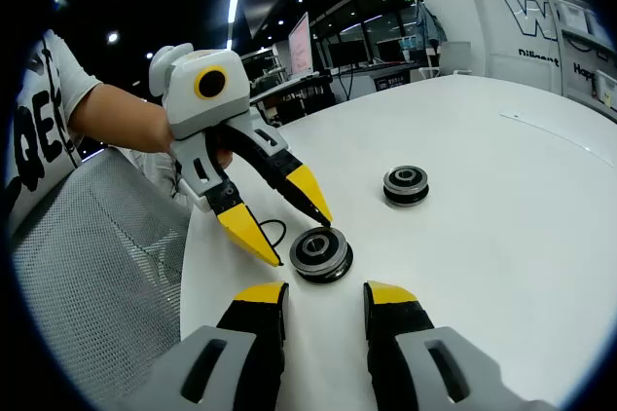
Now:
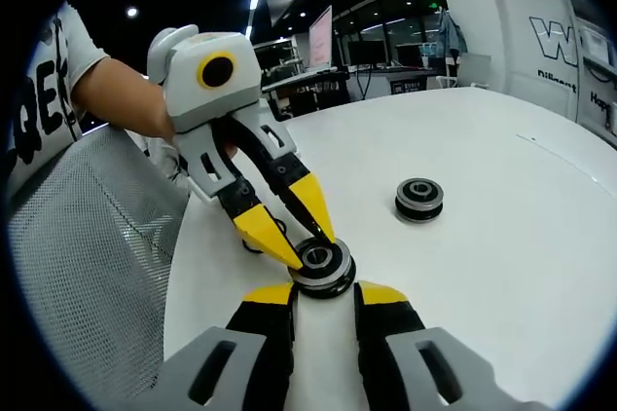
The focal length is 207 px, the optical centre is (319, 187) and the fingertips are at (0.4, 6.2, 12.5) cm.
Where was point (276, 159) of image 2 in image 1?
[272, 155]
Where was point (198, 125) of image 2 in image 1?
[194, 132]
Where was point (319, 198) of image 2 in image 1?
[315, 185]
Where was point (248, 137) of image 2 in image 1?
[244, 140]
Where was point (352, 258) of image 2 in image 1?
[348, 244]
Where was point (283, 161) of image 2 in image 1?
[278, 157]
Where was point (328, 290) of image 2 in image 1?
[327, 275]
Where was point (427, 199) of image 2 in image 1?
[412, 183]
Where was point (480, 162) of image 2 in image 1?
[463, 144]
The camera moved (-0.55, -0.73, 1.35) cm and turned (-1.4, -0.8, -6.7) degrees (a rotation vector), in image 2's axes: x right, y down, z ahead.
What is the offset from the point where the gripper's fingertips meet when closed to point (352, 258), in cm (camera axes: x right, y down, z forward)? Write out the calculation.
In image 1: (348, 244)
Lens distortion: too large to triangulate
Depth by eye ≈ 13.1 cm
Right of the camera ≈ 2.2 cm
Down from the camera ≈ 4.8 cm
Offset = (right, down, depth) − fingertips = (2.2, 4.8, 13.1) − (0.4, 6.2, 12.5) = (1.8, -1.4, 0.6) cm
Between the fingers? maybe
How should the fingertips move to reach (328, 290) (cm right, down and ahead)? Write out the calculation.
In image 1: (327, 275)
Lens distortion: too large to triangulate
Depth by eye ≈ 11.3 cm
Right of the camera ≈ 0.5 cm
Down from the camera ≈ 6.2 cm
Offset = (right, down, depth) − fingertips = (0.5, 6.2, 11.3) − (0.4, 6.2, 12.5) = (0.1, 0.0, -1.2) cm
Between the fingers? yes
